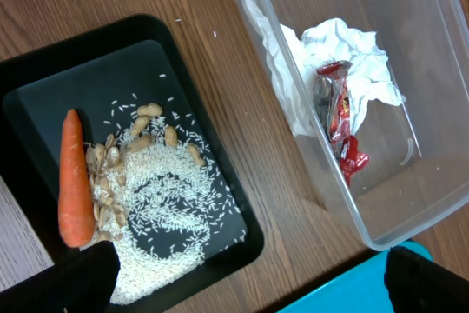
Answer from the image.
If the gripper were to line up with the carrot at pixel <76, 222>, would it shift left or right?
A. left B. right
A.
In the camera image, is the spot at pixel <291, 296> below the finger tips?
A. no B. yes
B.
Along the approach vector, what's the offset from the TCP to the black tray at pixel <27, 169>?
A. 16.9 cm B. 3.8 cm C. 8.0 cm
A.
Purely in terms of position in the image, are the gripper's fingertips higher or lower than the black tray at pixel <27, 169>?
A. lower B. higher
A.
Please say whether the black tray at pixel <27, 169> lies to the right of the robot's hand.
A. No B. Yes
A.
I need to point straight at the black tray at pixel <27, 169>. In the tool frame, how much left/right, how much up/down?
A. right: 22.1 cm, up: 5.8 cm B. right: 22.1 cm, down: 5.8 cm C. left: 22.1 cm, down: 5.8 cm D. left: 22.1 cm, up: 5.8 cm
C.
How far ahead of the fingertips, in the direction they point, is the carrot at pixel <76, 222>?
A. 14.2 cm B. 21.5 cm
A.
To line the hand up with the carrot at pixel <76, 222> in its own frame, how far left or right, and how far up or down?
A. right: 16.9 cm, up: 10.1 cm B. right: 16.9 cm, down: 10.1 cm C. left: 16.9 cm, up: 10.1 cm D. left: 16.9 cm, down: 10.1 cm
D.
